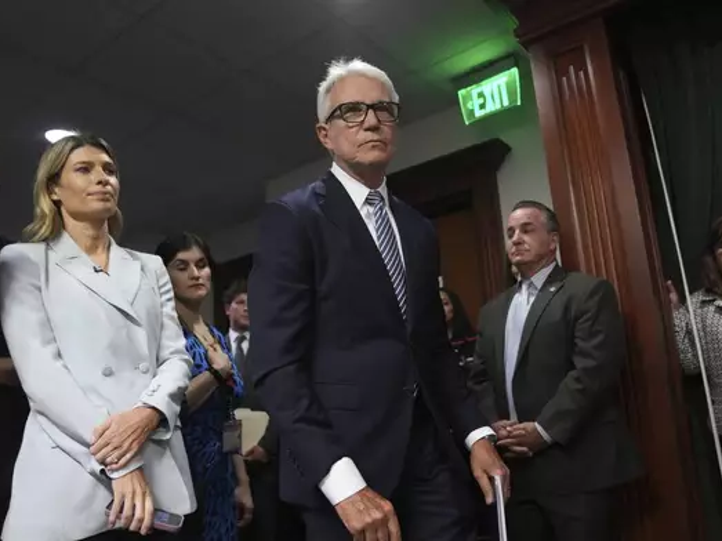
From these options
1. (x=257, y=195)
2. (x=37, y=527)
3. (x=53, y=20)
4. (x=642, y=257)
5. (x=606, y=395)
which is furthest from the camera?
(x=257, y=195)

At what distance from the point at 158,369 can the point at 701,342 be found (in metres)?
1.78

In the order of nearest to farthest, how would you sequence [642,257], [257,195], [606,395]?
[606,395], [642,257], [257,195]

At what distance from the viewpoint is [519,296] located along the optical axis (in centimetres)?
213

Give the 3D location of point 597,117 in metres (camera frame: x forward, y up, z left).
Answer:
(2.36, 0.54, -0.83)

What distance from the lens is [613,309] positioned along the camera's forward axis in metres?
1.96

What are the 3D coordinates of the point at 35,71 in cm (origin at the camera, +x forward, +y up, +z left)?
(340, 99, 161)

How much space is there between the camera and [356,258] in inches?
44.0

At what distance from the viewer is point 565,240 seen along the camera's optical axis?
237 cm

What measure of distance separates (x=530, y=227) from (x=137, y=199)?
145 inches

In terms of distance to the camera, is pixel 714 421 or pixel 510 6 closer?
pixel 714 421

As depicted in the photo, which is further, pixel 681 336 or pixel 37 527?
pixel 681 336

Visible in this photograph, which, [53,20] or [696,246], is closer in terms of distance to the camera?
[696,246]

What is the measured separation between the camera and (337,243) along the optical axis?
3.66ft

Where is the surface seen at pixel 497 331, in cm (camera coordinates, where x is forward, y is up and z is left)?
(209, -19, -42)

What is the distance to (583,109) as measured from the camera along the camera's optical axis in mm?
2400

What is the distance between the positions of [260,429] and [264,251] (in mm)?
1247

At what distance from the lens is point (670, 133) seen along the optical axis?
2.38 metres

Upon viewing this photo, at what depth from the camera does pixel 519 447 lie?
1817 millimetres

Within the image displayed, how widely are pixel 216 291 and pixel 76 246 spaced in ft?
14.7

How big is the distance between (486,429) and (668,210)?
1.48 meters

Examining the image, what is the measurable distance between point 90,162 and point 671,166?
1.92 m

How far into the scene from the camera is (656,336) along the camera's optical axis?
2144mm
